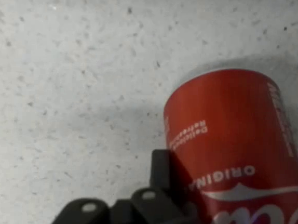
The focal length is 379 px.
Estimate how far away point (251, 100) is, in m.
0.157
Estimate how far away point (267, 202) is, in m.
0.133
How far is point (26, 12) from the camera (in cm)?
15.4
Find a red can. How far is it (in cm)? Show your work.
Position in the image: (228, 112)
Opposite edges: (183, 184), (296, 149)
Size in the image = √((296 − 183)² + (184 − 149)²) = 118 px
Actual size ≈ 4.7 cm
Depth = focal length × actual size / size in the image = 379 × 4.7 / 118 = 15.1 cm
